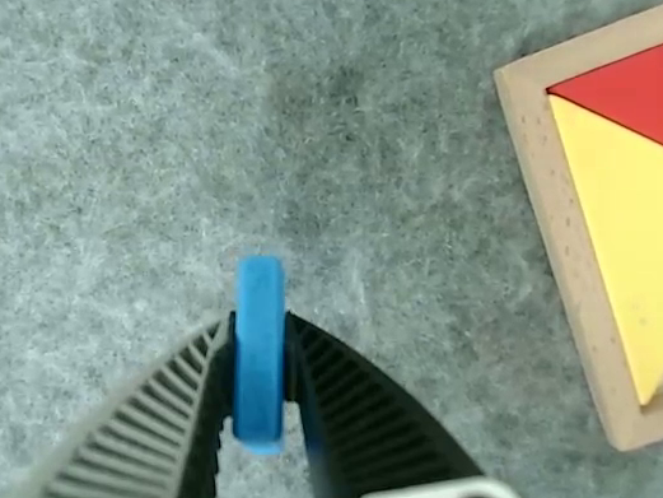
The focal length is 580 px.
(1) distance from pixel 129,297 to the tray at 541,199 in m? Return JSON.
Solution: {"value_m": 0.116}
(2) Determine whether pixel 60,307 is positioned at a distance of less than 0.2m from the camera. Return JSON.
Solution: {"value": true}
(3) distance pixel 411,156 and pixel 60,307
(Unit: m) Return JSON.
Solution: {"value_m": 0.107}
